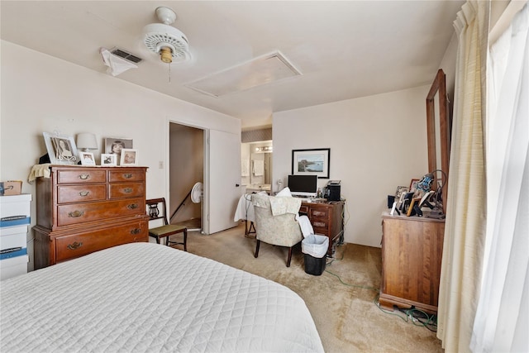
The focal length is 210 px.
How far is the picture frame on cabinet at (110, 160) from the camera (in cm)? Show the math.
Edge pixels: (100, 159), (117, 159)
True span: about 19.2 cm
Span in pixels = 117 - 100 = 17 px
Depth = focal length * true span / span in pixels = 210 * 19.2 / 17 = 237.2 cm
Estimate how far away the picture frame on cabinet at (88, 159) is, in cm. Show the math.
Edge pixels: (79, 158), (94, 158)
True span: about 15.2 cm
Span in pixels = 94 - 79 = 15 px
Depth = focal length * true span / span in pixels = 210 * 15.2 / 15 = 212.8 cm
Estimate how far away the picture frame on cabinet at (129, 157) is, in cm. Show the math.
Edge pixels: (128, 148), (128, 166)
True span: about 21.5 cm
Span in pixels = 166 - 148 = 18 px
Depth = focal length * true span / span in pixels = 210 * 21.5 / 18 = 250.8 cm
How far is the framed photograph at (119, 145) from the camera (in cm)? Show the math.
Edge pixels: (104, 147), (133, 147)
True span: about 35.8 cm
Span in pixels = 133 - 104 = 29 px
Depth = focal length * true span / span in pixels = 210 * 35.8 / 29 = 259.2 cm
